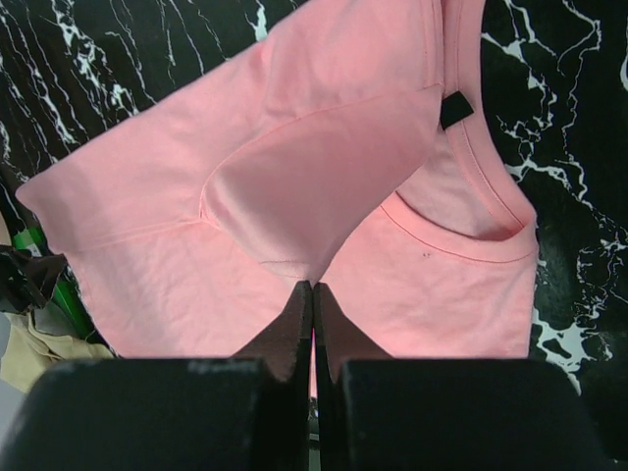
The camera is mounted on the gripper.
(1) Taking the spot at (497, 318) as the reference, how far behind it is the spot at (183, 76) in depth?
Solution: About 7.0 cm further away.
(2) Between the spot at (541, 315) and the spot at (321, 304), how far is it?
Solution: My estimate is 19.9 cm.
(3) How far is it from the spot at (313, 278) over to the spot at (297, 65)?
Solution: roughly 17.3 cm
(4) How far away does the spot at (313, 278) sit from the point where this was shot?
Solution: Looks like 16.1 cm.
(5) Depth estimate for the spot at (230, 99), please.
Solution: About 30.7 cm from the camera.
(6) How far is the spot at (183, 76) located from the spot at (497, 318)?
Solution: It comes to 31.5 cm.
